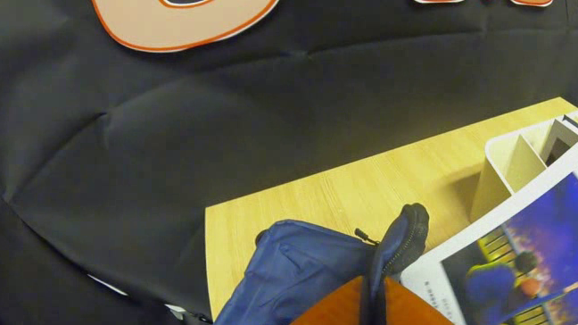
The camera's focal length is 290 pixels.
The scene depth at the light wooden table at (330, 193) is 600mm.
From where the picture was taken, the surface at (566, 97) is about 585mm away.
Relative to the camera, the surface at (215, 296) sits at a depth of 484mm.
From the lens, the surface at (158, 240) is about 590mm away.
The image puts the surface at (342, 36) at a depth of 384mm.
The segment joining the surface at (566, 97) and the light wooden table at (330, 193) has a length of 878mm.
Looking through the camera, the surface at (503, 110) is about 593mm away.
